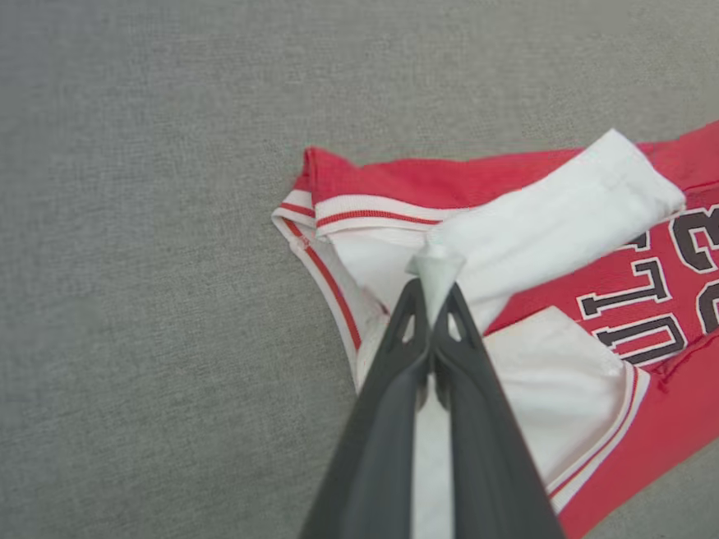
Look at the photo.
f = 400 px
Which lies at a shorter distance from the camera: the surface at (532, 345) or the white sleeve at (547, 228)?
The white sleeve at (547, 228).
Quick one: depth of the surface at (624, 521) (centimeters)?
19.1 cm.
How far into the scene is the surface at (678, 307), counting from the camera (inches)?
8.3 in.
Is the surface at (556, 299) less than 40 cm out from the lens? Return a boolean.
True
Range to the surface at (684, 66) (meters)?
0.273 m.
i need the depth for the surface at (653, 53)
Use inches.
10.7 in.
